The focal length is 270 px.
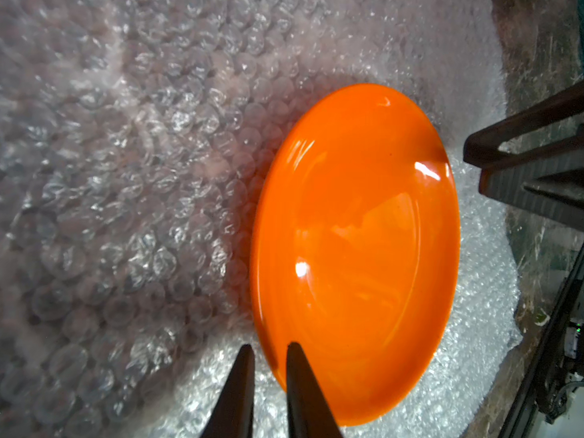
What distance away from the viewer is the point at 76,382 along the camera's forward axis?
82mm

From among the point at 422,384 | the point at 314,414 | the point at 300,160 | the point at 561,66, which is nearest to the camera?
the point at 314,414

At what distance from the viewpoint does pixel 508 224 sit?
0.955 ft

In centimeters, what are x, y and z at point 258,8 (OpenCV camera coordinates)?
(-1.5, -8.7, 11.4)

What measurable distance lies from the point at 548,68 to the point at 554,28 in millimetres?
57

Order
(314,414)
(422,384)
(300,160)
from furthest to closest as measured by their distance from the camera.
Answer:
(422,384), (300,160), (314,414)

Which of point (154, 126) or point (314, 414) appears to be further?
point (154, 126)

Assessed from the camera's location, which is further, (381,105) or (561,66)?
(561,66)

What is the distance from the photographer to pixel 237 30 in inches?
4.26

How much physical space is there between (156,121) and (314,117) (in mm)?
61

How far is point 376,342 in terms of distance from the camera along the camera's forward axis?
0.153 meters

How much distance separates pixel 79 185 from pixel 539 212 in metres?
0.185

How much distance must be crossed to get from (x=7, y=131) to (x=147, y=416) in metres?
0.098

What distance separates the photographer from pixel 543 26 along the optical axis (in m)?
0.339

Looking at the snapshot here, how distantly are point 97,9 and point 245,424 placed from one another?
12.3 centimetres

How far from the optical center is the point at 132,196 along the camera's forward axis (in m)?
0.089

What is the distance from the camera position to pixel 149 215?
3.64 inches

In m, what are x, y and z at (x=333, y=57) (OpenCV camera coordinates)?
(0.021, -0.080, 0.141)

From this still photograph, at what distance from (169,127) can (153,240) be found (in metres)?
0.039

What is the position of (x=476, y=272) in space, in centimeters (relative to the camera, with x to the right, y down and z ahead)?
(15.9, 4.3, 25.3)

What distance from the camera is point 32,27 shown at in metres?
0.070

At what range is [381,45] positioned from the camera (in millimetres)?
164
